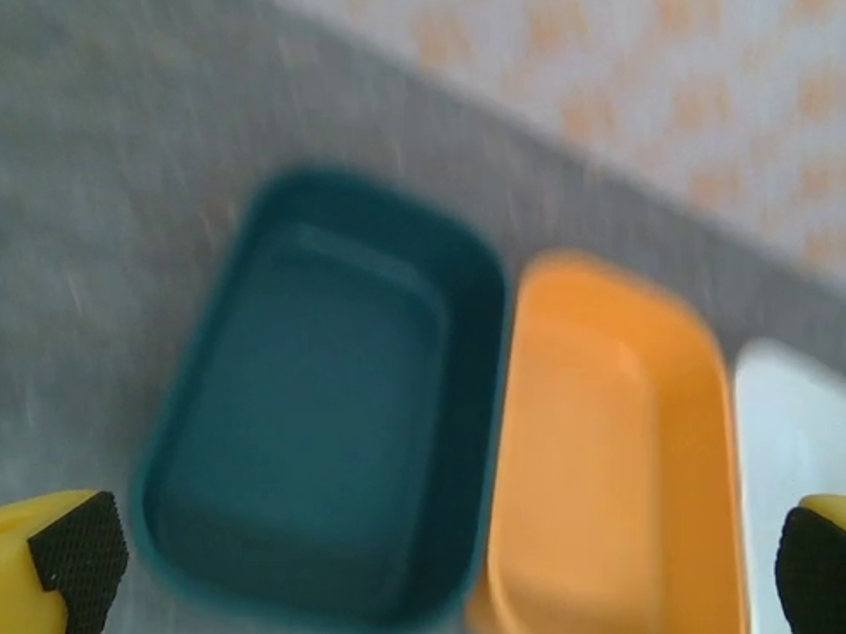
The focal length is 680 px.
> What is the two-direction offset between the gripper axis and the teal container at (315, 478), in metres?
The in-plane displacement from the gripper axis to the teal container at (315, 478) amounts to 0.073 m to the left and 0.187 m down.
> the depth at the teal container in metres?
Looking through the camera, the teal container is about 0.366 m away.
